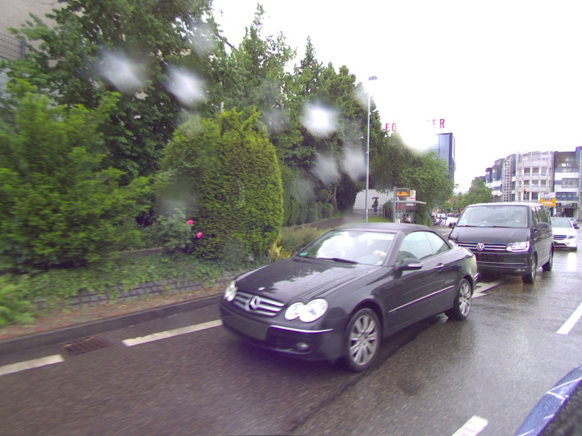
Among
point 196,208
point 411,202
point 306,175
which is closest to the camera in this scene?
point 196,208

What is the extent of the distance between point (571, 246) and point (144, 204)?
19.9 metres

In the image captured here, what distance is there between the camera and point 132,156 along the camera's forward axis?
1324 centimetres

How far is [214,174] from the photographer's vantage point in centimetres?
723

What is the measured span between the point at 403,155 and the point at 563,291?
101 feet

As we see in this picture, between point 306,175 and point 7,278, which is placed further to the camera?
point 306,175

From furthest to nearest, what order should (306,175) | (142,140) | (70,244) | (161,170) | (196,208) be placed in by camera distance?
(306,175)
(142,140)
(161,170)
(196,208)
(70,244)

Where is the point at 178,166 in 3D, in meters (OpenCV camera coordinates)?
(-2.35, -1.03, 7.41)

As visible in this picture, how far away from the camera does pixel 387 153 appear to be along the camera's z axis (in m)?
40.7

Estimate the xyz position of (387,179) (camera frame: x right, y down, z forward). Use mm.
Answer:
(10563, -4051, 40215)

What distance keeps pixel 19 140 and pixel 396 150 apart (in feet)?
114

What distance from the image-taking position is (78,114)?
6003 mm

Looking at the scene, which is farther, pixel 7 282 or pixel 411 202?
pixel 411 202

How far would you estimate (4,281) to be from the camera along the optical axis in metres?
4.76

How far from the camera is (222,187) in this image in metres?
7.43

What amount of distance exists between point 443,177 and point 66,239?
34.7m

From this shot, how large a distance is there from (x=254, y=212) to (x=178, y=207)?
1890mm

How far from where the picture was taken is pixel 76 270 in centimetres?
558

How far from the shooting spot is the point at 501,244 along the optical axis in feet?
28.4

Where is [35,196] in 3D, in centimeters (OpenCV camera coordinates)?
(-370, -29, 500)

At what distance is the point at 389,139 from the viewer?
118ft

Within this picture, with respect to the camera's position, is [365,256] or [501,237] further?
[501,237]

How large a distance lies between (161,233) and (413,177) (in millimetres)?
30998
